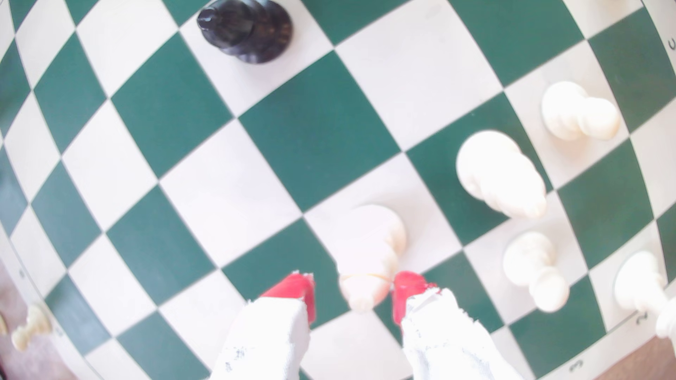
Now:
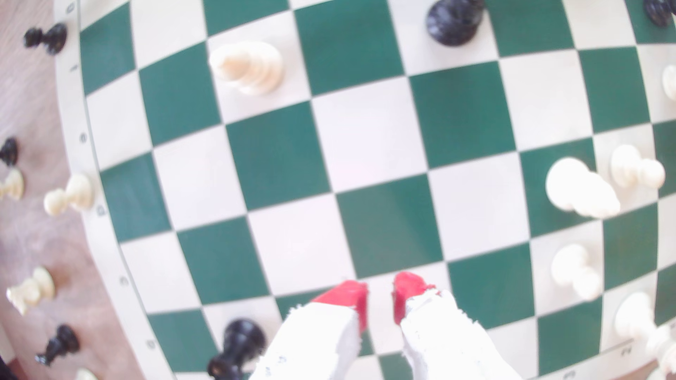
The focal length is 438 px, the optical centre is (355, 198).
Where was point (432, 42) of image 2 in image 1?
[248, 65]
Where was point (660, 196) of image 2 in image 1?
[631, 130]
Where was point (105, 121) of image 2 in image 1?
[27, 257]
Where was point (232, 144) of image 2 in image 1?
[116, 250]
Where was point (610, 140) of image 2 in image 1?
[532, 85]
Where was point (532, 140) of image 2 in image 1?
[418, 131]
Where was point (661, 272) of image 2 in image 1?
[661, 218]
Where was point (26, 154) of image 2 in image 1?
out of view
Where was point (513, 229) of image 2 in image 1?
[437, 244]
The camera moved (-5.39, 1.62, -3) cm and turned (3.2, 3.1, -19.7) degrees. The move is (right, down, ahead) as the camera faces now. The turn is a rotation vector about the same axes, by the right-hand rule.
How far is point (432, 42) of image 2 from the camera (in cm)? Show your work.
Match in image 1: (248, 65)
Lens distortion: too large to triangulate
Depth by eye ≈ 15.4 cm
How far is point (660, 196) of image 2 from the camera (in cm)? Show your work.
Match in image 1: (631, 130)
Lens distortion: too large to triangulate
Depth by eye ≈ 15.8 cm
